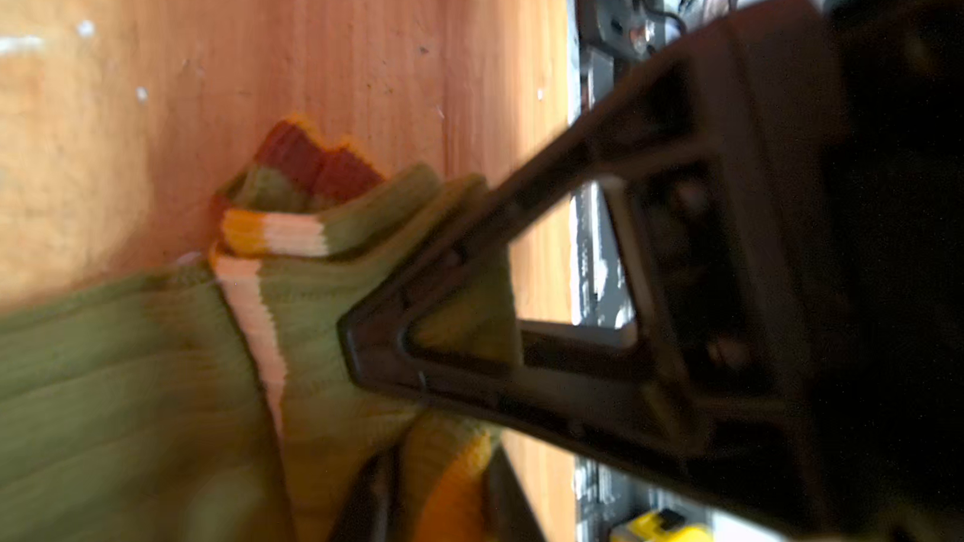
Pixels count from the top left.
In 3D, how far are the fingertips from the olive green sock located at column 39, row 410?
About 8 centimetres
